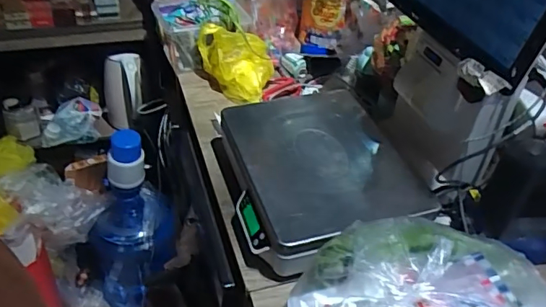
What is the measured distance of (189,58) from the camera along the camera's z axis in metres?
1.15

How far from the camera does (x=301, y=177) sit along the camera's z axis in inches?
30.36

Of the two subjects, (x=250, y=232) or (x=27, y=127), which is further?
(x=27, y=127)

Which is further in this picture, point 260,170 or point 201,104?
point 201,104

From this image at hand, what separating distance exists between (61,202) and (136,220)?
207 millimetres

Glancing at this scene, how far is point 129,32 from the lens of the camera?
4.479 ft

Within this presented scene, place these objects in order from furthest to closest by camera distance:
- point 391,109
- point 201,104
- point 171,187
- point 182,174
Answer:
1. point 171,187
2. point 182,174
3. point 201,104
4. point 391,109

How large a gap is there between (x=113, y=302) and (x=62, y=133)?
0.56m

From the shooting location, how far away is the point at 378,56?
3.344ft

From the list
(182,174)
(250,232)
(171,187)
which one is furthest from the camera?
(171,187)

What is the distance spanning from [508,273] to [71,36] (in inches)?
47.60

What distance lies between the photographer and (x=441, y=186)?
789 mm

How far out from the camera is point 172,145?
49.97 inches

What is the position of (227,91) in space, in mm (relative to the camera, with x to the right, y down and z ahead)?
(-100, -138, 1091)

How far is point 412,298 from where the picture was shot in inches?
20.10

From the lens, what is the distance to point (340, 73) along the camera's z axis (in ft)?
3.76

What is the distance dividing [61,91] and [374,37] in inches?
40.56

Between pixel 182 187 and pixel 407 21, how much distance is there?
0.70 meters

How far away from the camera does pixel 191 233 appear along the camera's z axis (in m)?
1.11

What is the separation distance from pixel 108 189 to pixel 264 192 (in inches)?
30.83

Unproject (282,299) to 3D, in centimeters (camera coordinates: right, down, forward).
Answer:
(1.4, 20.7, 70.0)

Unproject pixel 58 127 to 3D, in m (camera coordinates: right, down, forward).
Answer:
(-0.635, -0.078, 1.460)

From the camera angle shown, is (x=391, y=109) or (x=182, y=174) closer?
(x=391, y=109)
